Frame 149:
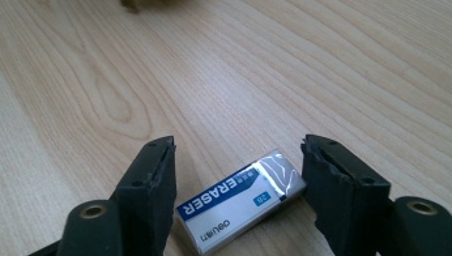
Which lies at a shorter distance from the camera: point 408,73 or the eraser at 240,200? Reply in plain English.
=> That's the eraser at 240,200.
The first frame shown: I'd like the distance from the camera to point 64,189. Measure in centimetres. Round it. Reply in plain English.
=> 11 cm, roughly.
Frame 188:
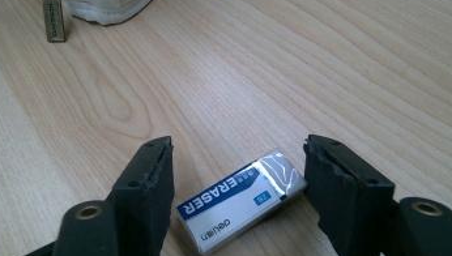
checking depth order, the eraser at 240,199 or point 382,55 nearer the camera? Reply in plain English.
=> Looks like the eraser at 240,199.
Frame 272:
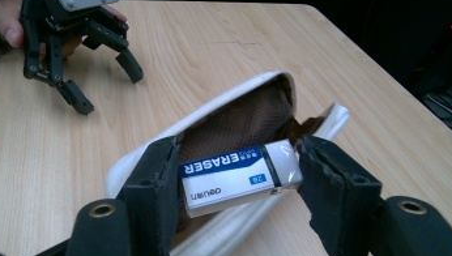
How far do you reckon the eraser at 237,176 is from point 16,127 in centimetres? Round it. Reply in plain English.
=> Best guess: 30 cm.
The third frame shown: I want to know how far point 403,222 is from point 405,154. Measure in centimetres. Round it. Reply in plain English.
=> Close to 38 cm.
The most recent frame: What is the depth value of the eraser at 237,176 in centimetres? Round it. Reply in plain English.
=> About 9 cm.
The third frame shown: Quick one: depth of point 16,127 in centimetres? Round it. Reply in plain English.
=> I'd say 29 cm.
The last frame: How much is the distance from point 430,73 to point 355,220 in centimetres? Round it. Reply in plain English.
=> Estimated: 207 cm.
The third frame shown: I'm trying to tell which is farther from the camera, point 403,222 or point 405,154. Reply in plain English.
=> Point 405,154 is the more distant one.
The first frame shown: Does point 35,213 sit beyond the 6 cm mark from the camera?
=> Yes
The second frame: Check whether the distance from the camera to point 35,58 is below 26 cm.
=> Yes
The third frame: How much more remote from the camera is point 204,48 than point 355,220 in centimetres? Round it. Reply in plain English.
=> Point 204,48 is 39 cm farther back.
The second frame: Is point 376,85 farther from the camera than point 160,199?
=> Yes
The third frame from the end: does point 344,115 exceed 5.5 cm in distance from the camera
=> Yes
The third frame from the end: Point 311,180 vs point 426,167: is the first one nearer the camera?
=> Yes
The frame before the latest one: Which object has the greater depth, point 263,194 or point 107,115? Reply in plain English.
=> Point 107,115 is the farther one.
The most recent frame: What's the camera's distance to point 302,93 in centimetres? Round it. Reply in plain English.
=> 43 cm from the camera.
